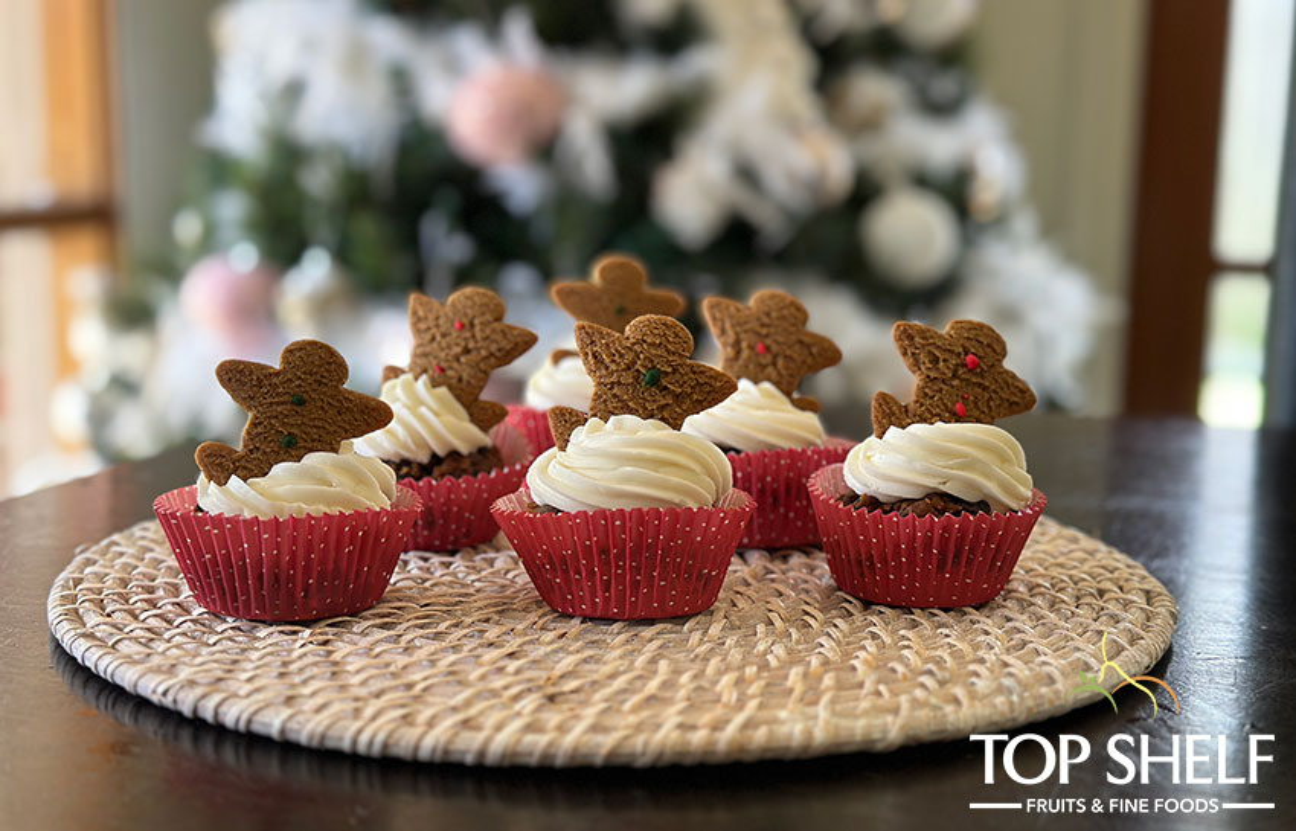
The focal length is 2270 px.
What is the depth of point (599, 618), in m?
0.664
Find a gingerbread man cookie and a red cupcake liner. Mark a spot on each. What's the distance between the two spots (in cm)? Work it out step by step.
Gingerbread man cookie: pixel (290, 410), depth ≈ 66.4 cm
Red cupcake liner: pixel (287, 558), depth ≈ 65.0 cm
Gap across the image ≈ 4.2 cm
Depth gap = 66.4 - 65.0 = 1.4 cm
Total distance = √(gap across the image² + depth gap²) = √(4.2² + 1.4²) = 4.4 cm
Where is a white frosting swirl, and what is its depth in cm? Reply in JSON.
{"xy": [630, 468], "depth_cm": 66.4}
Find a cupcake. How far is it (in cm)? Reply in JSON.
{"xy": [631, 485], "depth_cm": 66.3}
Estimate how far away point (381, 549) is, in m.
0.664
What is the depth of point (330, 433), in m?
0.667
